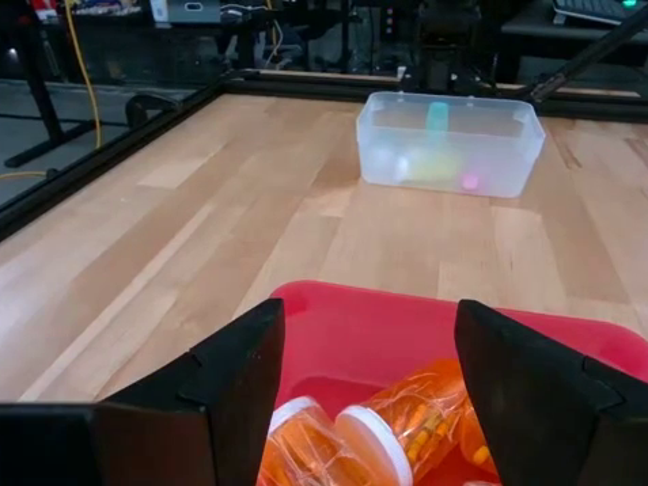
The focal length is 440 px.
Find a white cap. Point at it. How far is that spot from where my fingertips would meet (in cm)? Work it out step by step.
Where the fingertips would meet: pixel (372, 326), depth ~ 11.0 cm
White cap: pixel (364, 432), depth ~ 18.6 cm
Ahead = object depth - fingertip depth = 18.6 - 11.0 = 7.6 cm
Right of the fingertips ~ 0.4 cm
Down from the fingertips ~ 5.8 cm
Distance = sqrt(ahead**2 + right**2 + down**2) = sqrt(7.6**2 + 0.4**2 + 5.8**2) = 9.6 cm
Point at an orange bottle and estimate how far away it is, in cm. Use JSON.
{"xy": [398, 428], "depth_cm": 19.2}
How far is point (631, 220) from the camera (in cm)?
42.0
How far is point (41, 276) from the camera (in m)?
0.345
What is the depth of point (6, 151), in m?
2.493
